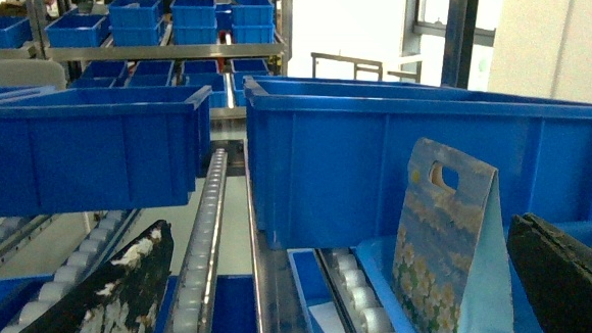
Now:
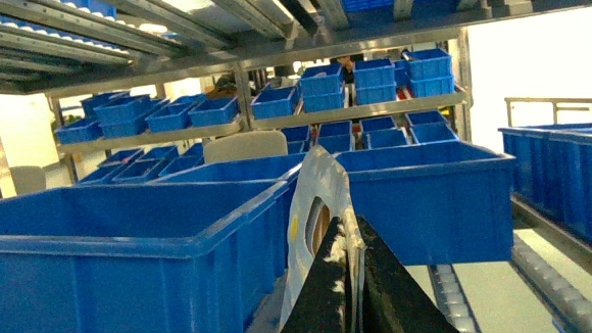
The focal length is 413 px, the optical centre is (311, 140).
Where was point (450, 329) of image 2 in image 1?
on the gripper
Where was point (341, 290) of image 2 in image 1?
on the gripper
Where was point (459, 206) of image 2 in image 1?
[135, 151]
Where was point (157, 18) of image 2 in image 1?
out of view
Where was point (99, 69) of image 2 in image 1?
out of view
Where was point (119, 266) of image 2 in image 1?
out of view
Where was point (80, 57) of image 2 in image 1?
out of view
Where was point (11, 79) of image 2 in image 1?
out of view
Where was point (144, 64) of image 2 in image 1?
out of view
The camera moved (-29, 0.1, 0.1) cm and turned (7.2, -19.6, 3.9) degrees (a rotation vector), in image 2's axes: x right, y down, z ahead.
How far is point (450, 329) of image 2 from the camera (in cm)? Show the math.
Match in image 1: it moves with the camera, so can't triangulate
Estimated depth ~ 6.6 cm
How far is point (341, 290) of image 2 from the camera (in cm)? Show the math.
Match in image 1: it moves with the camera, so can't triangulate
Estimated depth ~ 7.2 cm
